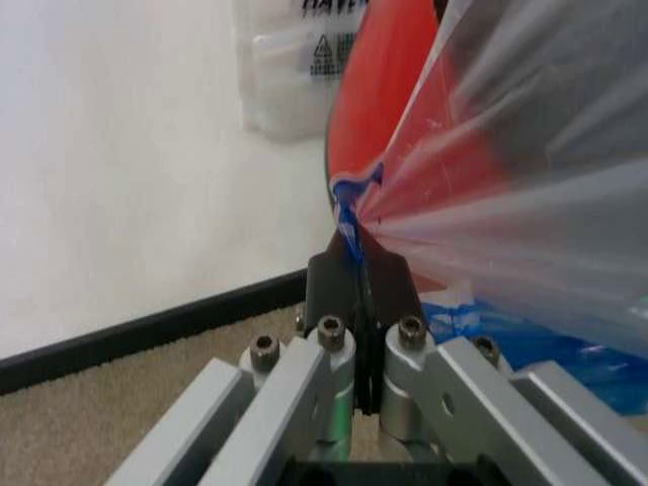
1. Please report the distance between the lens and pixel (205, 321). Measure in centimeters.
50.7 centimeters
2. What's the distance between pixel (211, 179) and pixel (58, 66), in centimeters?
16.6 centimeters
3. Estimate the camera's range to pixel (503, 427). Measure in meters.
0.057 meters
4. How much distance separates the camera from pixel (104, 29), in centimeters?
31.1 centimeters
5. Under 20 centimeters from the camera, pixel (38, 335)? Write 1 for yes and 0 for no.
0
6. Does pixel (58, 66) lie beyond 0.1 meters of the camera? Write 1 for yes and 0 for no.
1
